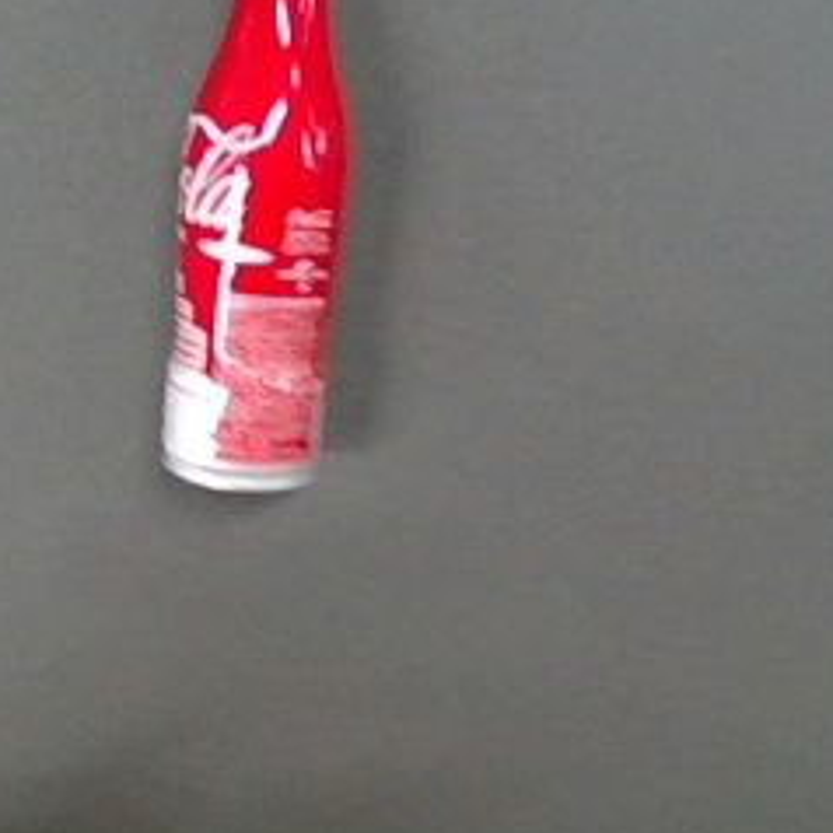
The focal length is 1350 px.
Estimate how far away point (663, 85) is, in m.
0.454
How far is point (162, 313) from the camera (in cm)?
46.6
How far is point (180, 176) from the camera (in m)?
0.453
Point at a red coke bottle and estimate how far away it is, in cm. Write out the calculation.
Pixel: (257, 190)
Edges: (181, 179), (345, 192)
Size in pixels = sqrt((345 - 181)^2 + (192 - 179)^2) = 165 px
Real size ≈ 5.1 cm
Depth = focal length * real size / size in pixels = 1350 * 5.1 / 165 = 41.7 cm
